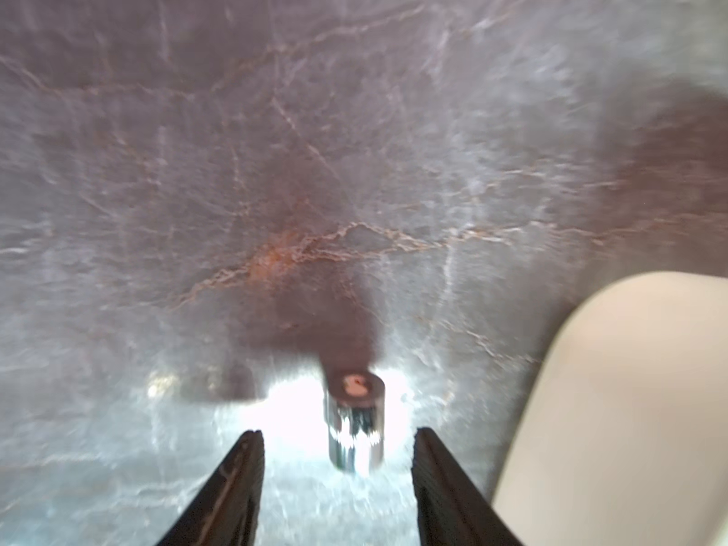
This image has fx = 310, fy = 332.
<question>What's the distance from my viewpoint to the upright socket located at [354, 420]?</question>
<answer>9.7 centimeters</answer>
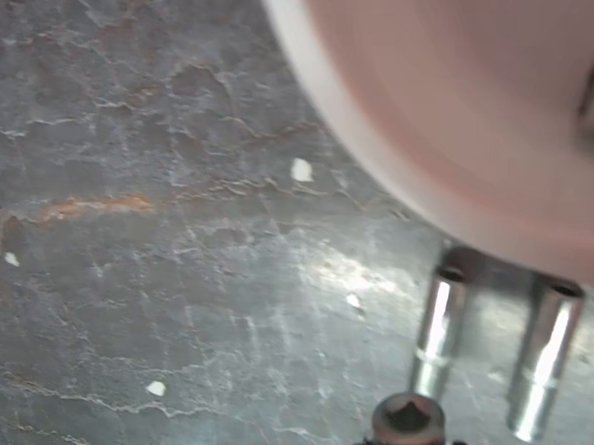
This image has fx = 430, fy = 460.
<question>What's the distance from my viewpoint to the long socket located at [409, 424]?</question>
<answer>8.3 centimeters</answer>
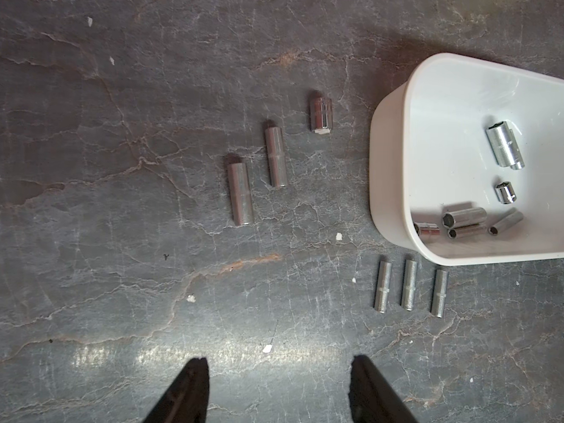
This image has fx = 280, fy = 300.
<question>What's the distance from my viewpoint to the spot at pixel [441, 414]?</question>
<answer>31.9 centimeters</answer>
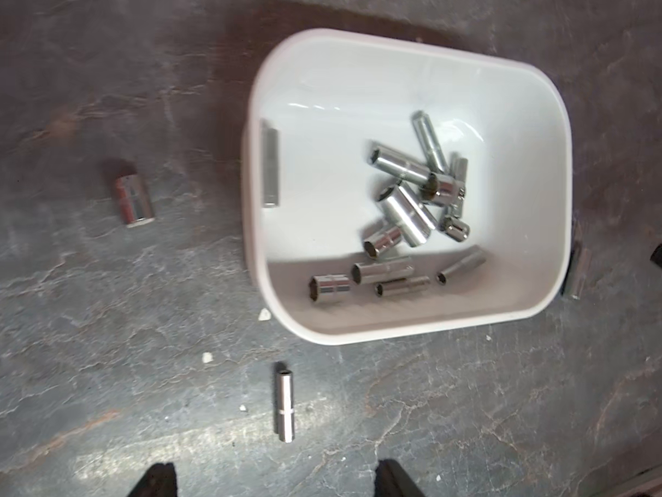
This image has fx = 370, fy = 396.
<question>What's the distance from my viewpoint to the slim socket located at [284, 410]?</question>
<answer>25.4 centimeters</answer>
